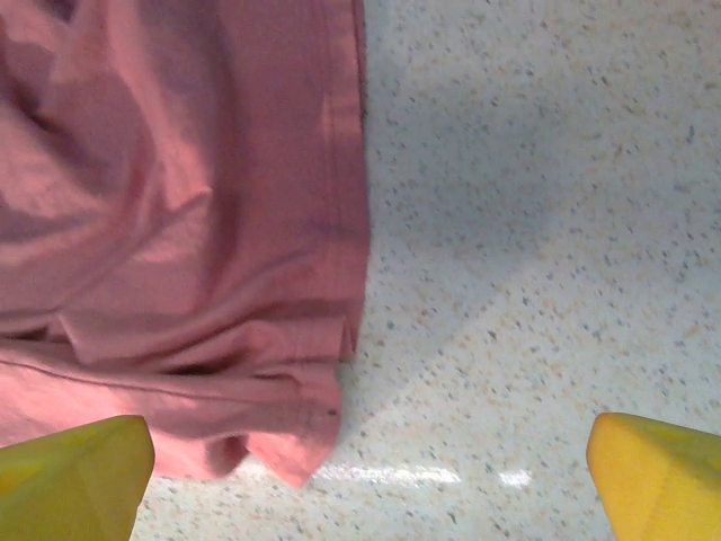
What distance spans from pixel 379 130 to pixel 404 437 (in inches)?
6.16

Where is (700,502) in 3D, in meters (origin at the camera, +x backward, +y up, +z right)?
(-0.064, -0.033, 0.050)

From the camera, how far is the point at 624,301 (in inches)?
8.23

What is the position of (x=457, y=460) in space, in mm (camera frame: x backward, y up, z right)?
(-218, -92, 48)

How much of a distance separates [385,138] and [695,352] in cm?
18.0

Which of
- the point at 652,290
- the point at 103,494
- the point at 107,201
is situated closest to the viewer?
the point at 103,494

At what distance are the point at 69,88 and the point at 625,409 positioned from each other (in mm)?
327

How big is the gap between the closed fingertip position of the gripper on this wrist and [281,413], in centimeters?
11.0

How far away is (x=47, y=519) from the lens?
66mm

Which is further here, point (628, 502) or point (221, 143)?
point (221, 143)

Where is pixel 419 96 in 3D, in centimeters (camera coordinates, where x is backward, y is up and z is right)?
(-22.2, 9.0, 2.9)

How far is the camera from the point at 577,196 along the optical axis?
21.2 cm

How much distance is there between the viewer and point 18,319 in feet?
0.80

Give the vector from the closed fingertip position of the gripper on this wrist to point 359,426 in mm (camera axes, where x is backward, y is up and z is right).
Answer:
(-132, -43, -3)

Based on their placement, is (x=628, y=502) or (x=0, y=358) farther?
(x=0, y=358)

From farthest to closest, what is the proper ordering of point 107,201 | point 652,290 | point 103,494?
point 107,201 > point 652,290 > point 103,494

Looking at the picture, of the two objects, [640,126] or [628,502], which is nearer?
[628,502]

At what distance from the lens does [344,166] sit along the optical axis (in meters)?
0.22

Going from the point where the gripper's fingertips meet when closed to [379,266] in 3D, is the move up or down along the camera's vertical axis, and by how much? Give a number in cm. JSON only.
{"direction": "up", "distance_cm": 3.9}

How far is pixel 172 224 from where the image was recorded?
22.5cm

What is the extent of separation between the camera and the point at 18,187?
246 mm

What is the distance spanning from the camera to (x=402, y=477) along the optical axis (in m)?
0.22

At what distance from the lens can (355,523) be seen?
0.738 feet

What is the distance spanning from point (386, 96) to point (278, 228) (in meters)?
0.09

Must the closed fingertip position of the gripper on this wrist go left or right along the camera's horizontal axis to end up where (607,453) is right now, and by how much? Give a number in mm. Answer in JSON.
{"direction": "right", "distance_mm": 48}

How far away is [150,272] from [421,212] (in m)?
0.14

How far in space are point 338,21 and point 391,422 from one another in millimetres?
200
